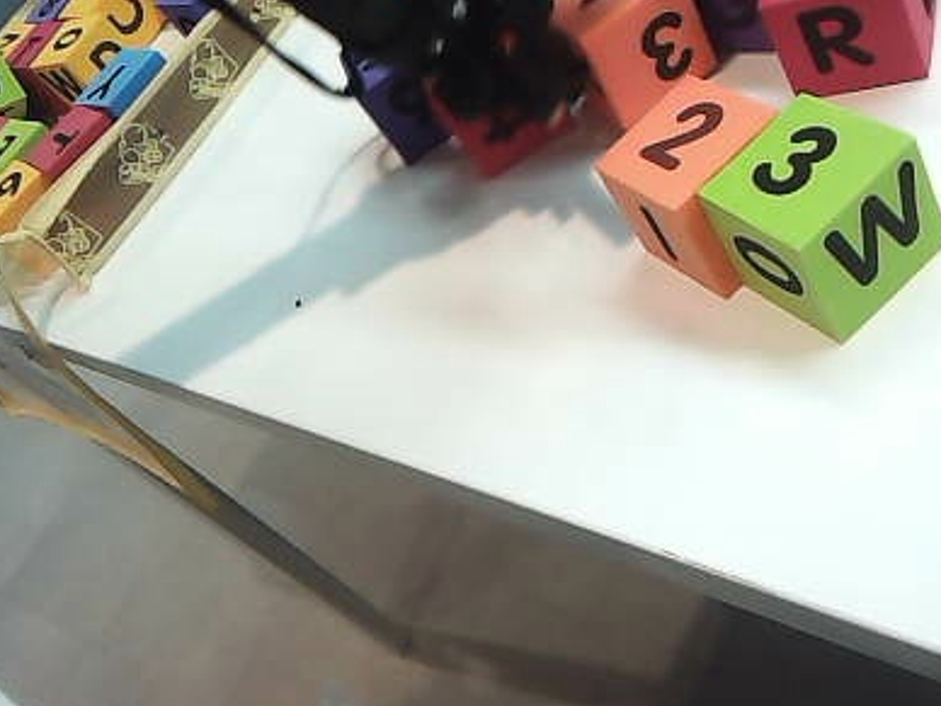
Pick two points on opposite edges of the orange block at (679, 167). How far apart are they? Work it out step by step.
Real size ≈ 6.6 cm
Endpoints: (661, 257), (697, 79)
Apparent size = √((697 - 661)² + (257 - 79)²) = 182 px
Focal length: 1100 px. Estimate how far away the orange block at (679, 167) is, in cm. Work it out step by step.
Distance = focal length × real size / apparent size = 1100 × 6.6 / 182 = 39.9 cm
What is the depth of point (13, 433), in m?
2.069
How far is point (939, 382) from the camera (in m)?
0.340
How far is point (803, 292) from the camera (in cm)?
35.6
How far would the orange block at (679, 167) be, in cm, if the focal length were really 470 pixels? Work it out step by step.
Distance = focal length × real size / apparent size = 470 × 6.6 / 182 = 17.0 cm
